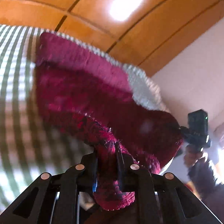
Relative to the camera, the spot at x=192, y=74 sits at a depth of 97.6 cm.
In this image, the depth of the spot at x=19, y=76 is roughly 17.7 cm.
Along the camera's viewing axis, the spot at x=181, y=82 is 108.3 cm out.
